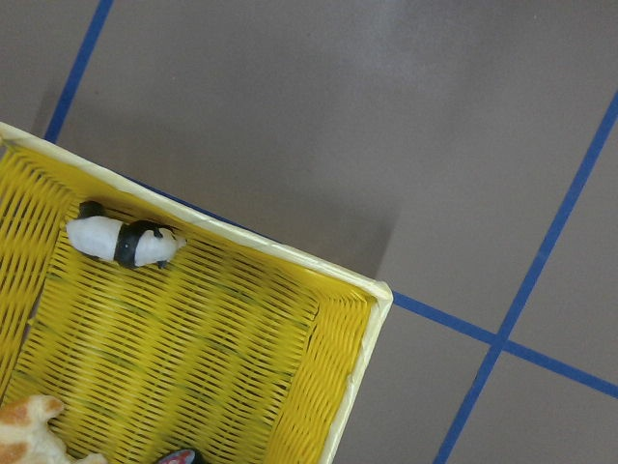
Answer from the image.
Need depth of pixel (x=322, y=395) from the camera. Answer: 32.4 centimeters
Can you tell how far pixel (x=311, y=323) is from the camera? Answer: 35.8 centimeters
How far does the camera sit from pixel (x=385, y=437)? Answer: 37.8 centimeters
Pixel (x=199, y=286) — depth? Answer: 36.1 centimeters
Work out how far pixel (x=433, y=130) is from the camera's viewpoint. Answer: 35.8 centimeters
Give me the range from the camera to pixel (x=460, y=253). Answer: 36.6 centimeters
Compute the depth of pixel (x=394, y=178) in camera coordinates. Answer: 36.1 centimeters
